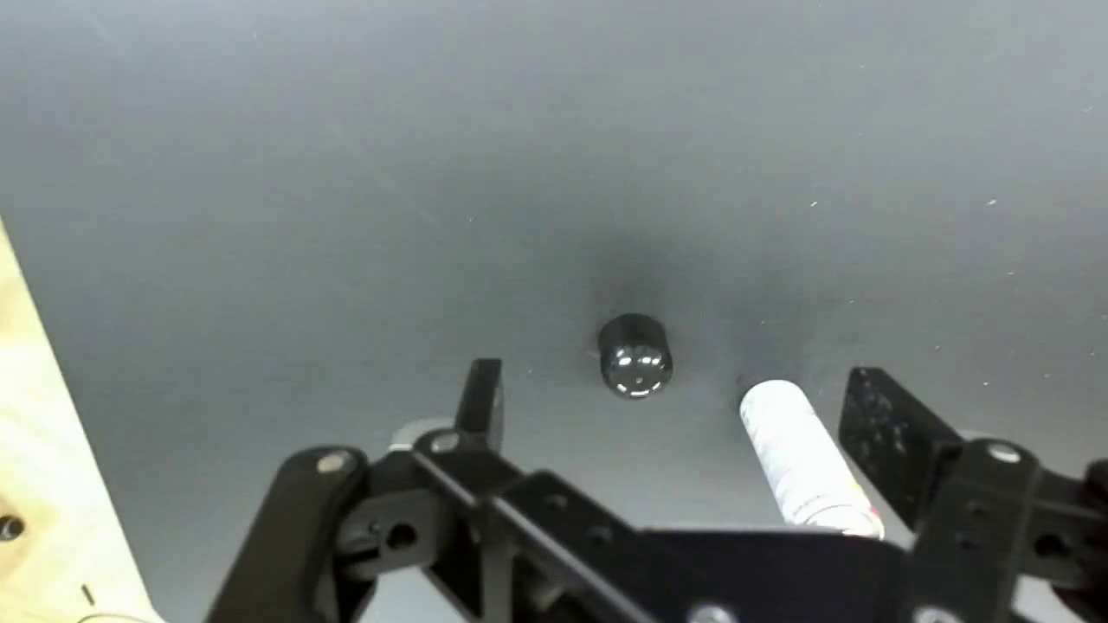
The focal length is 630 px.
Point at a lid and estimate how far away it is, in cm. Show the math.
Location: (637, 356)
Edge pixels: (626, 314), (643, 398)
Size in the image = √((643 − 626)² + (398 − 314)²) = 86 px
True size ≈ 6.3 cm
Distance = focal length × true size ÷ size in the image = 630 × 6.3 ÷ 86 = 46.2 cm
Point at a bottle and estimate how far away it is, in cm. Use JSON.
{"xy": [800, 453], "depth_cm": 42.0}
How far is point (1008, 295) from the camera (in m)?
0.470
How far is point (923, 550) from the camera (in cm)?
7.9
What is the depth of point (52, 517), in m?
2.148
